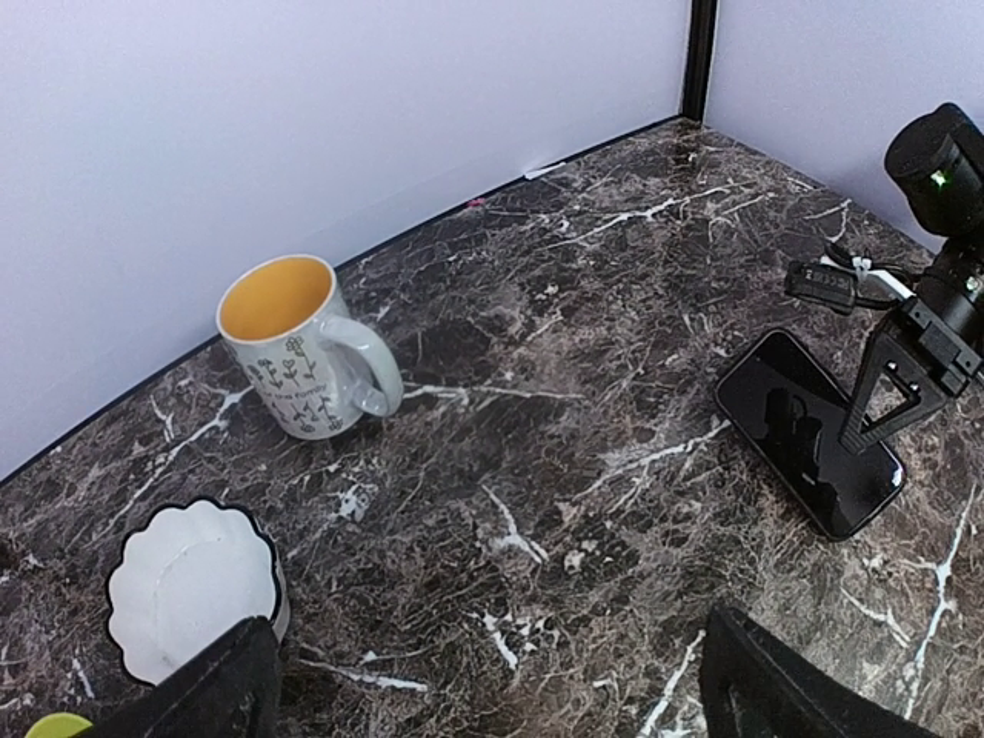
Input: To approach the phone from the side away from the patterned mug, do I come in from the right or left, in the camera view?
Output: right
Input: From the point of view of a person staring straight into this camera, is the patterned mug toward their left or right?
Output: right
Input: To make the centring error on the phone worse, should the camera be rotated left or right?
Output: left
